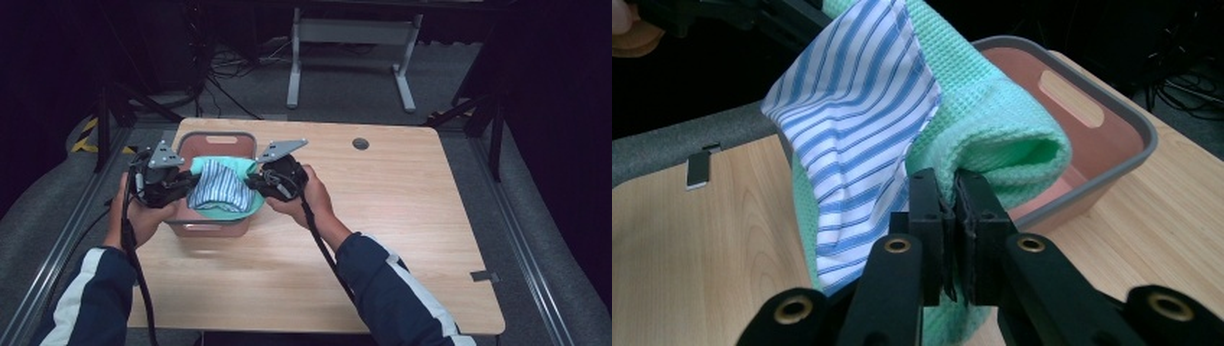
Query: Quick one: the striped cloth at 857,123 or the green cloth at 995,136, which is farther out from the camera?
Result: the striped cloth
Query: Q: distance between the bin at 1116,145 and the spot at 650,242? No need to be exact.
Result: 0.43 metres
Query: camera to the bin at 1116,145 distance pls
No need to be exact.
Result: 0.28 metres
